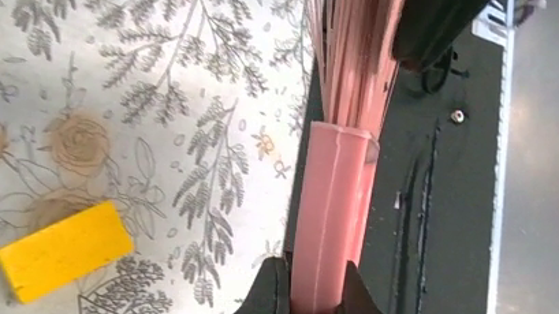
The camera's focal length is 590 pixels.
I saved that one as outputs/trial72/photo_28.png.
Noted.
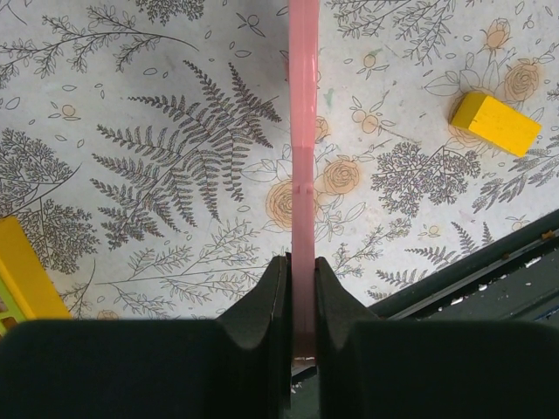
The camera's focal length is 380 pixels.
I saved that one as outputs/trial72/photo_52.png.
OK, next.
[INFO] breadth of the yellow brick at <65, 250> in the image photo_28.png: 2.5 cm
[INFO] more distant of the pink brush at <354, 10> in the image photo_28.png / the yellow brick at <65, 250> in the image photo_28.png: The yellow brick
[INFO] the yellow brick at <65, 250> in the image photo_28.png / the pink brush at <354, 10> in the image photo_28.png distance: 18.7 cm
